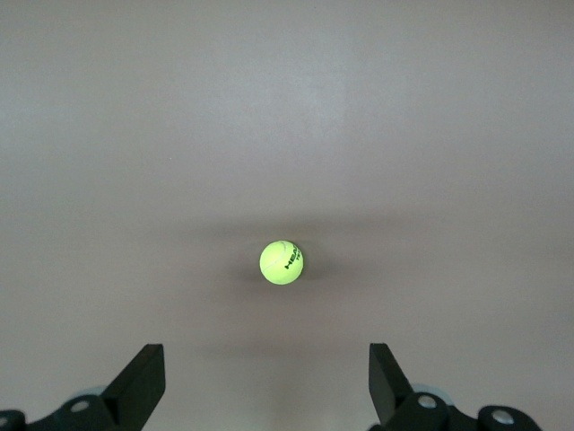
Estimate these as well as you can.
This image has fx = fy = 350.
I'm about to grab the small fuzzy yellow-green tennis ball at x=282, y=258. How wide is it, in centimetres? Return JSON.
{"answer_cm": 5.9}

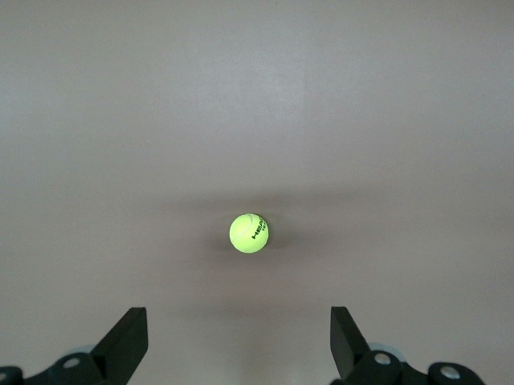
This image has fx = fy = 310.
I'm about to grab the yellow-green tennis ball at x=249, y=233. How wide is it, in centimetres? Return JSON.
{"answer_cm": 6.1}

